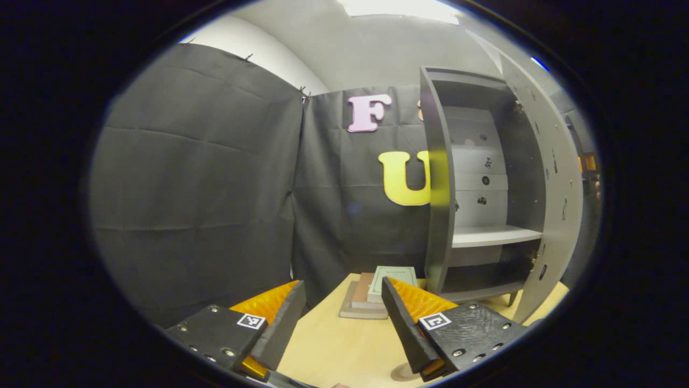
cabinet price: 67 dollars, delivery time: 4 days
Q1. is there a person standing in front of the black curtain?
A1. no, there's nobody in front of the curtain.

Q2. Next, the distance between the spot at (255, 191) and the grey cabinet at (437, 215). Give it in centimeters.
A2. around 82.7cm

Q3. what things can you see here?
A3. there's an open cabinet, a small stack of books, big letters on a black curtain, a wooden table and two gripper fingers.

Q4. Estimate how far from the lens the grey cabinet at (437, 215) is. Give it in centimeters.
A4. around 53.0cm

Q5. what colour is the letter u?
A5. the letter u is yellow.

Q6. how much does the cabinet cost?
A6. the cabinet costs 67 dollars.

